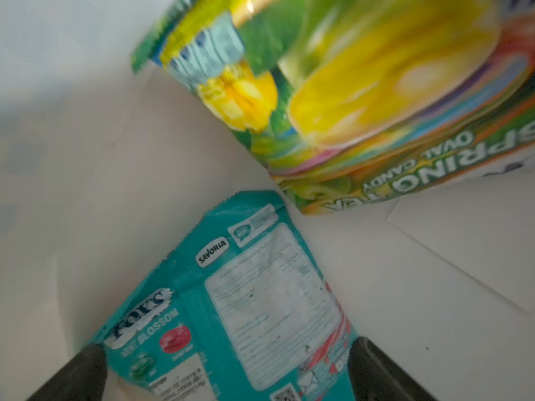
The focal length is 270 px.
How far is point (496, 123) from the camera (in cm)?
8.3
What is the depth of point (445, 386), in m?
0.136
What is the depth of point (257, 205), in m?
0.151
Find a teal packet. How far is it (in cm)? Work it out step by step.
Pixel: (231, 333)
Endpoints: (162, 399), (337, 302)
Span in pixels = √((337 − 162)² + (399 − 302)²) = 200 px
Actual span ≈ 10.4 cm
Depth = focal length × actual span ÷ span in pixels = 270 × 10.4 ÷ 200 = 14.0 cm
